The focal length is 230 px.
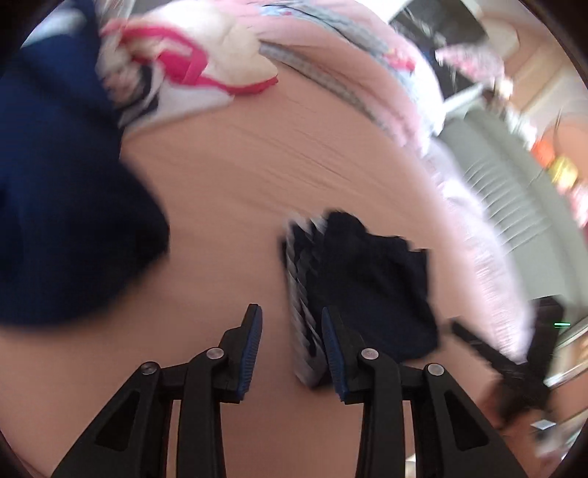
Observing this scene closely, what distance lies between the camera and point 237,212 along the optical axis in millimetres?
186

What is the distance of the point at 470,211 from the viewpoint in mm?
708

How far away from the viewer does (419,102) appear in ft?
1.830

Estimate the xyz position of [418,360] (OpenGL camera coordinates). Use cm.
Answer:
(14.2, -12.4, -20.6)

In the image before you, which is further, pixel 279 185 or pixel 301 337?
pixel 279 185

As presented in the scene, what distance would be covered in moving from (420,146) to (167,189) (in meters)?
0.824

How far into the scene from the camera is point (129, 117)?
0.148 m

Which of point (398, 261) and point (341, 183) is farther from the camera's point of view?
point (341, 183)

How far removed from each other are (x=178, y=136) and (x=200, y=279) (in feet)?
0.517

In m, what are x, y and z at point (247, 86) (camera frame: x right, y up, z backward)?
(-0.070, 0.255, -0.279)

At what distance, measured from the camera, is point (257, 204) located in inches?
7.92

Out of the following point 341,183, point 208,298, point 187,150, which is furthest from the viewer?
point 341,183

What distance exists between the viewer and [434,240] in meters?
0.401

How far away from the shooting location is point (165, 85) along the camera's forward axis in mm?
187

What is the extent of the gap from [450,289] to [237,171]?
0.399m

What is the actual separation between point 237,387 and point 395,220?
1.116ft

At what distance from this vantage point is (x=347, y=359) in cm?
7.7

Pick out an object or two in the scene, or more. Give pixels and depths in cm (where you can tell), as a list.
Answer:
- peach bed sheet [239, 184]: 20.2 cm
- white ribbed radiator [515, 206]
- bright blue garment [66, 221]
- dark navy garment [368, 287]: 20.1 cm
- rolled pink duvet [349, 74]: 49.5 cm
